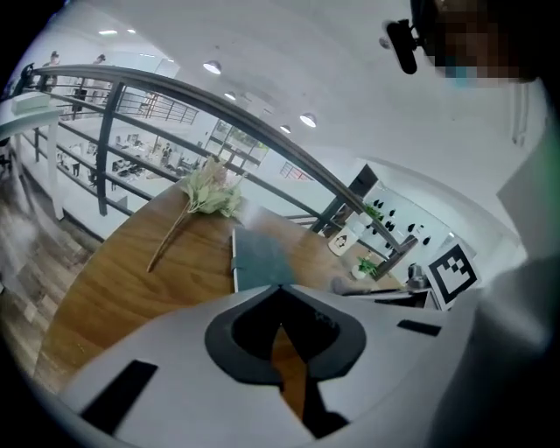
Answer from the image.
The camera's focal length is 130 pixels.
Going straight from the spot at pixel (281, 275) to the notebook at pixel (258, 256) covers 6.0 centimetres.
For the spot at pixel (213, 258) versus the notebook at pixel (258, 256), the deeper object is the notebook at pixel (258, 256).
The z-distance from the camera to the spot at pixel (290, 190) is 233.2 centimetres.
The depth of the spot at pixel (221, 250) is 24.3 centimetres.
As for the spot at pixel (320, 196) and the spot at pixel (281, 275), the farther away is the spot at pixel (320, 196).
